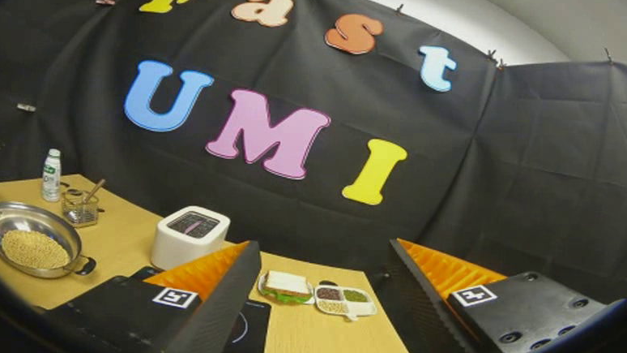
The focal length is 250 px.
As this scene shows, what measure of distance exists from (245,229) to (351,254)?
42.2cm

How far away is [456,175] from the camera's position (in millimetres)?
889

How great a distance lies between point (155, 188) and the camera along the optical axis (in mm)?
824

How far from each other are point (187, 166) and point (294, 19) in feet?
2.529

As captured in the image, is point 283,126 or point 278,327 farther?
point 283,126

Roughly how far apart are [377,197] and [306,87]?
0.519 metres

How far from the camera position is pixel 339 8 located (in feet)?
2.515

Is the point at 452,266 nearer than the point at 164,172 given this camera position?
Yes

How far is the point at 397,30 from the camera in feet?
2.622

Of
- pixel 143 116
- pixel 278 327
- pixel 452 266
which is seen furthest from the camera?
pixel 143 116

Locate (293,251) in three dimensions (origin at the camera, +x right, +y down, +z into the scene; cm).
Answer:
(-7.7, 32.2, 89.1)

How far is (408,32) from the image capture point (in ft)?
2.628

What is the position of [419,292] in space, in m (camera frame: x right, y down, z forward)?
(0.046, 0.061, 0.090)

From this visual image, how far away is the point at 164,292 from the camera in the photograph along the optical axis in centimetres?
7.1

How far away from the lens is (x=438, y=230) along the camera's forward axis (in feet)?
2.864

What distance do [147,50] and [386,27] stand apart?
1.016 m

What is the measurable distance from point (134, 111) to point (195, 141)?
34.7cm

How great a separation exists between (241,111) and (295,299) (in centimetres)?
68.7

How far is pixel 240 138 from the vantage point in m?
0.821

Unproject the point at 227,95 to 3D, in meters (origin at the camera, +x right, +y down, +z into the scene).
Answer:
(-0.315, -0.324, 0.799)

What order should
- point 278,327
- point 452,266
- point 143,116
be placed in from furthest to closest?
point 143,116
point 278,327
point 452,266

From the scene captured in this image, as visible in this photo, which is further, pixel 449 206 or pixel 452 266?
pixel 449 206

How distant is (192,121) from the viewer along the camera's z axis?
0.800 metres
